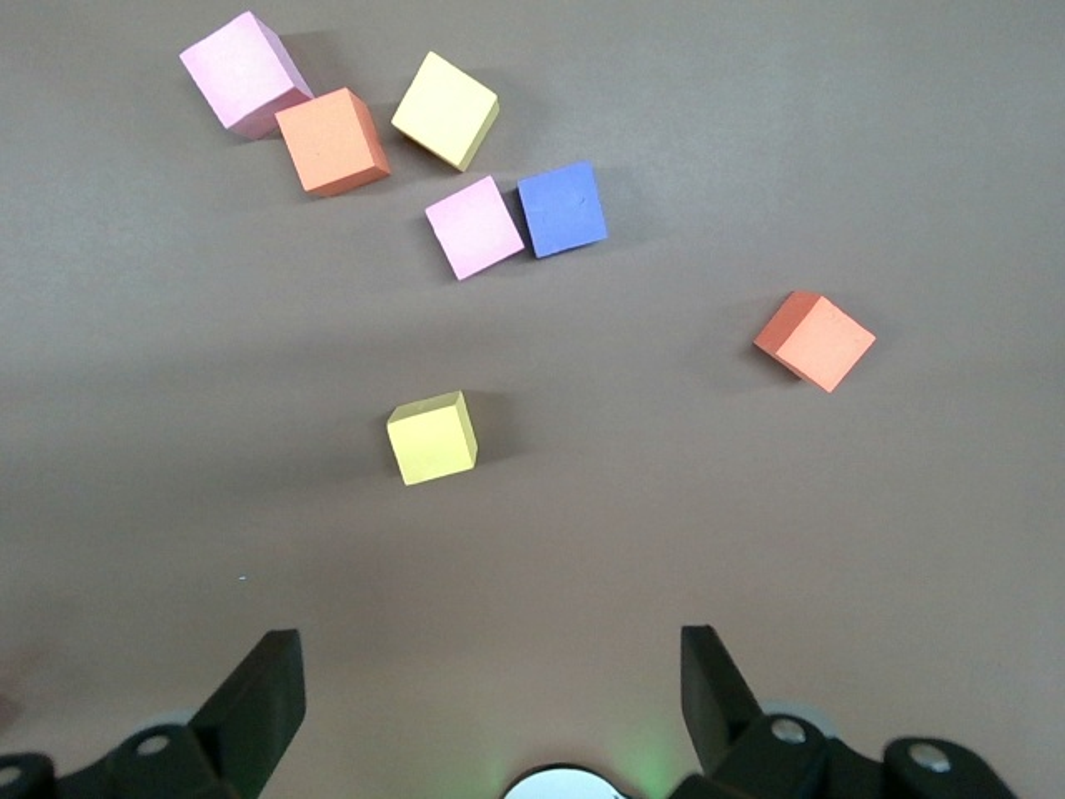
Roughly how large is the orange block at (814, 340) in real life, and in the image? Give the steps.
True size ~ 7.7 cm
Edges: (778, 312), (850, 368)
Size in pixels = sqrt((850 - 778)**2 + (368 - 312)**2) = 91 px
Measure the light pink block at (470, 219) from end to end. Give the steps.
True size ~ 6.0 cm
Edges: (457, 193), (492, 263)
Size in pixels = sqrt((492 - 457)**2 + (263 - 193)**2) = 78 px
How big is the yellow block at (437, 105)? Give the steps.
True size ~ 6.4 cm
Edges: (410, 88), (485, 135)
Size in pixels = sqrt((485 - 410)**2 + (135 - 88)**2) = 89 px
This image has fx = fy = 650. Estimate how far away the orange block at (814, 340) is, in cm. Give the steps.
Depth = focal length * true size / size in pixels = 650 * 7.7 / 91 = 55.0 cm
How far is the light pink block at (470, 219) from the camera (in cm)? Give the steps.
Depth = focal length * true size / size in pixels = 650 * 6.0 / 78 = 50.0 cm
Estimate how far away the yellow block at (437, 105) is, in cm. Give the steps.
Depth = focal length * true size / size in pixels = 650 * 6.4 / 89 = 46.7 cm
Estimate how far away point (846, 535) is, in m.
0.642
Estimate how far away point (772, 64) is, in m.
0.535
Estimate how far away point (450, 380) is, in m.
0.602
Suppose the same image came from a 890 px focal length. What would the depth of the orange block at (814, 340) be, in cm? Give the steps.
Depth = focal length * true size / size in pixels = 890 * 7.7 / 91 = 75.3 cm
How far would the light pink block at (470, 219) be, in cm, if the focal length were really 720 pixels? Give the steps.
Depth = focal length * true size / size in pixels = 720 * 6.0 / 78 = 55.4 cm
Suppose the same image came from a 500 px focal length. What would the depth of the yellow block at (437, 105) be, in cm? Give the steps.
Depth = focal length * true size / size in pixels = 500 * 6.4 / 89 = 36.0 cm
